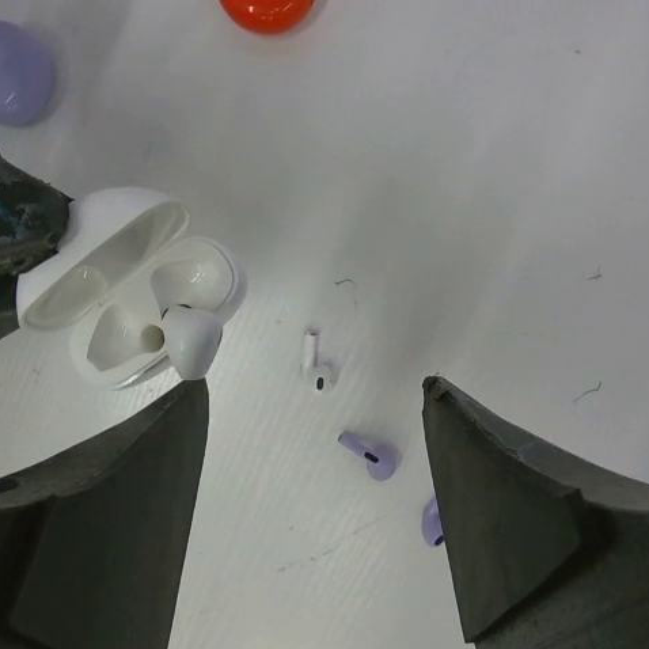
If the robot was trying to centre the purple round case seen at 3,68, did its aim overshoot to the right? -> yes
For someone behind the camera facing the same way, is the purple round case seen at 3,68 on their right-hand side? -> no
